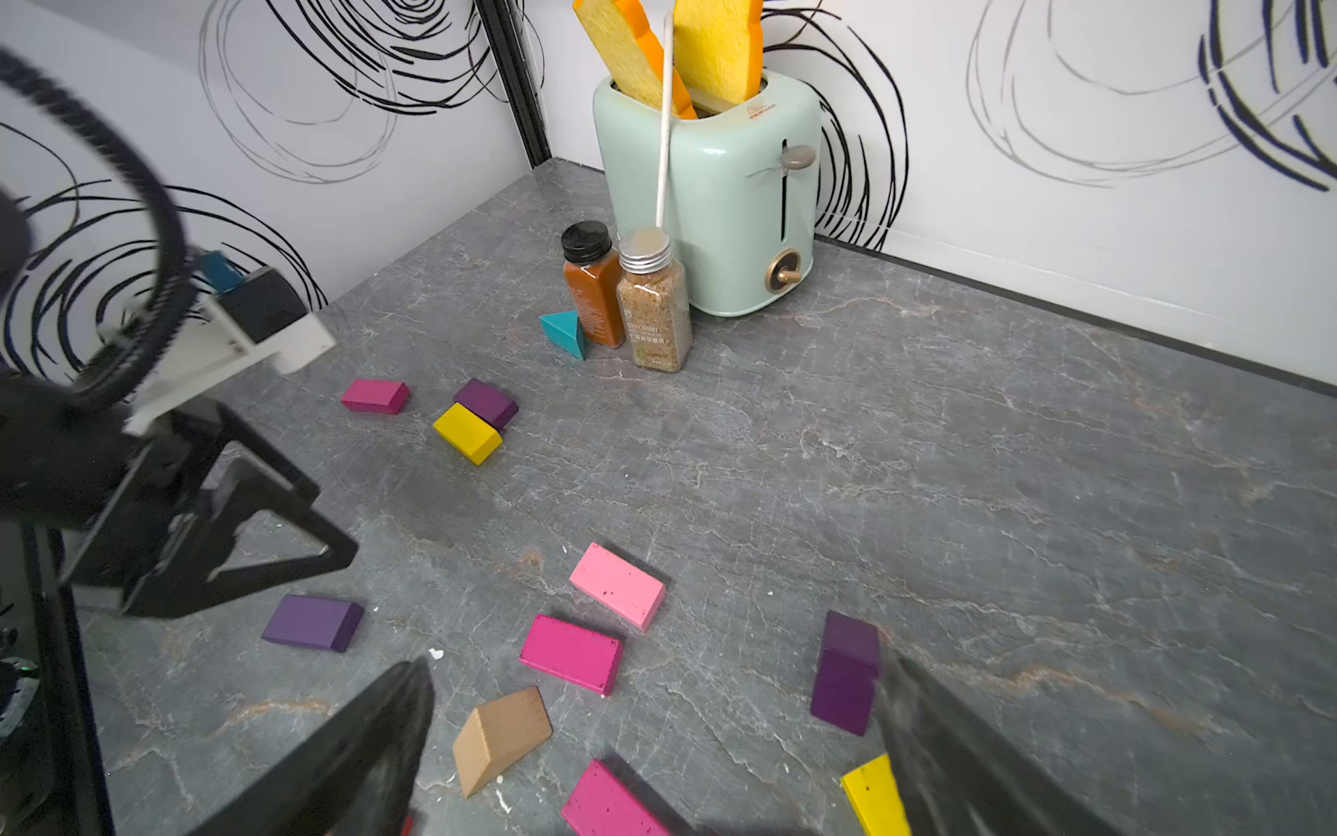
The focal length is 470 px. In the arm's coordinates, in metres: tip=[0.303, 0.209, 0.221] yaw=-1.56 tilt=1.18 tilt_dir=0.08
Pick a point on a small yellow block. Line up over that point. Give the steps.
Small yellow block: at (870, 793)
Where the gripper would land: (722, 785)
Offset right in the image: about 0.074 m
Offset up in the image: about -0.004 m
Image right, in the arm's axes = (cos(yaw), sin(yaw)) = (cos(-1.56), sin(-1.56)) = (0.011, -1.000)
Image up, in the arm's axes = (-sin(yaw), cos(yaw)) = (1.000, 0.011)
Move = offset right * image right + offset up * image up = 0.074 * (0.011, -1.000) + (-0.004) * (1.000, 0.011) = (-0.003, -0.074) m
Goal = tip + move = (0.303, 0.209) + (-0.003, -0.074) = (0.300, 0.135) m
Length of the move = sqrt((-0.003)^2 + (-0.074)^2) = 0.074 m
Lined up already (within 0.02 m)? 0.074 >= 0.02, so no
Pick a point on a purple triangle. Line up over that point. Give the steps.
Purple triangle: at (845, 668)
Where the gripper would land: (722, 785)
Offset right in the image: about 0.073 m
Offset up in the image: about 0.046 m
Image right, in the arm's axes = (cos(yaw), sin(yaw)) = (cos(-1.56), sin(-1.56)) = (0.011, -1.000)
Image up, in the arm's axes = (-sin(yaw), cos(yaw)) = (1.000, 0.011)
Move = offset right * image right + offset up * image up = 0.073 * (0.011, -1.000) + 0.046 * (1.000, 0.011) = (0.047, -0.072) m
Goal = tip + move = (0.303, 0.209) + (0.047, -0.072) = (0.350, 0.137) m
Length of the move = sqrt(0.047^2 + (-0.072)^2) = 0.086 m
Lined up already (within 0.02 m)? 0.086 >= 0.02, so no
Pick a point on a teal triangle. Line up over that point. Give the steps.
Teal triangle: at (565, 333)
Where the gripper would land: (722, 785)
Offset right in the image: about -0.120 m
Offset up in the image: about 0.327 m
Image right, in the arm's axes = (cos(yaw), sin(yaw)) = (cos(-1.56), sin(-1.56)) = (0.011, -1.000)
Image up, in the arm's axes = (-sin(yaw), cos(yaw)) = (1.000, 0.011)
Move = offset right * image right + offset up * image up = -0.120 * (0.011, -1.000) + 0.327 * (1.000, 0.011) = (0.326, 0.124) m
Goal = tip + move = (0.303, 0.209) + (0.326, 0.124) = (0.629, 0.333) m
Length of the move = sqrt(0.326^2 + 0.124^2) = 0.349 m
Lined up already (within 0.02 m)? 0.349 >= 0.02, so no
